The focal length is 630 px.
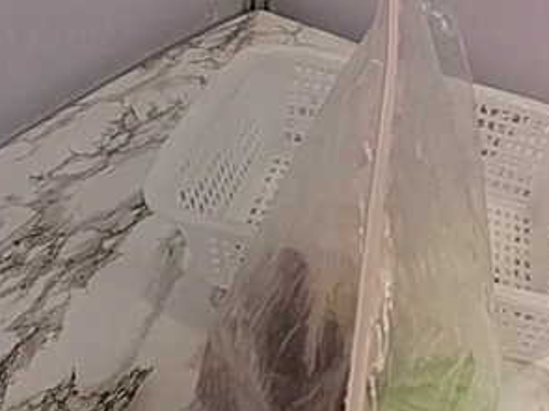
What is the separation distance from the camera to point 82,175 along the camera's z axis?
59.7cm

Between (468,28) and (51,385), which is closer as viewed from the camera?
(51,385)

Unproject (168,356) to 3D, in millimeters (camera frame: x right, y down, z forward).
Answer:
(-78, 107, 441)

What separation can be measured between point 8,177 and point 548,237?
0.520m

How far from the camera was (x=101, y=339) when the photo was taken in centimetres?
45.0

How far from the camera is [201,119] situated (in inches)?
19.21

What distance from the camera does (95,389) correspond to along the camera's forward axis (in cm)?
41.6

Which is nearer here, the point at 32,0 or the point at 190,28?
the point at 32,0

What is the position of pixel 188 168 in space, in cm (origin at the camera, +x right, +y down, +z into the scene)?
(-6.4, -2.8, 46.9)

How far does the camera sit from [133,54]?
786mm

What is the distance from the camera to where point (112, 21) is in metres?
0.732

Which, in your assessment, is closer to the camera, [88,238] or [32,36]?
[88,238]

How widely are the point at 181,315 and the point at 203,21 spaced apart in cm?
53.1

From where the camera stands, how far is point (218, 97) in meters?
0.517

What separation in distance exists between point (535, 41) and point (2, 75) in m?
0.624

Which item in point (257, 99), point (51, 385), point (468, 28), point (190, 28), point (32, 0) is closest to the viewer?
point (51, 385)

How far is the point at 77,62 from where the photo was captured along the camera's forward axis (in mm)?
711

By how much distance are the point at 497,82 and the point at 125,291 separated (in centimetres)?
56.1

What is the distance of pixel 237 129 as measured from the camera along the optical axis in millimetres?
552

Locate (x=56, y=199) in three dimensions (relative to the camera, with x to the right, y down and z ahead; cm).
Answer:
(-20.4, -0.9, 57.0)

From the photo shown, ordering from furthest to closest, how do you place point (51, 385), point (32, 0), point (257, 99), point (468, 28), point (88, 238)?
point (468, 28) → point (32, 0) → point (257, 99) → point (88, 238) → point (51, 385)

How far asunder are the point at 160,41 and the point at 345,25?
10.30 inches

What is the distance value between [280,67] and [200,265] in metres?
0.215
